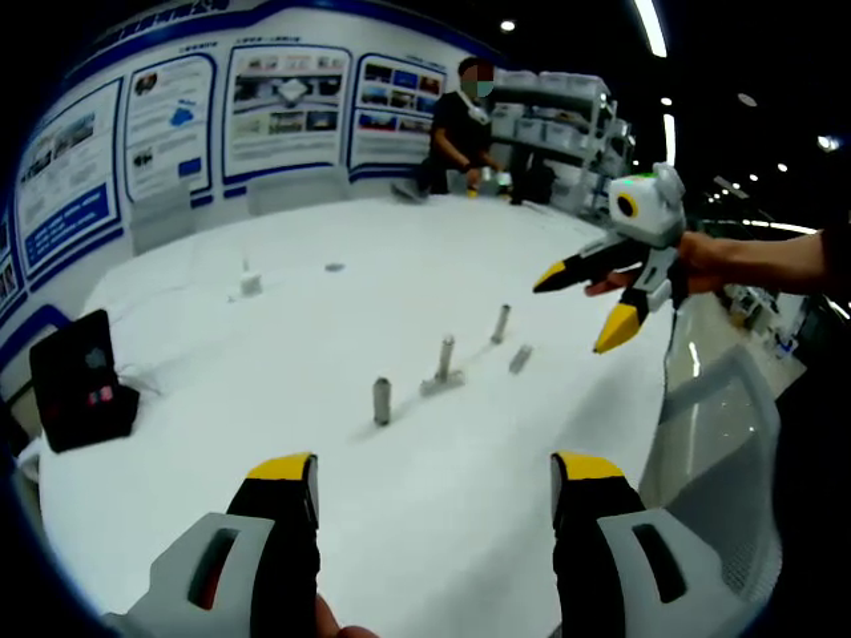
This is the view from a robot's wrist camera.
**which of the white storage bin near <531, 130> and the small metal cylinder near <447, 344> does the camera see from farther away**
white storage bin

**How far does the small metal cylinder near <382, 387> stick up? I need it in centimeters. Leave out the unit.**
5.6

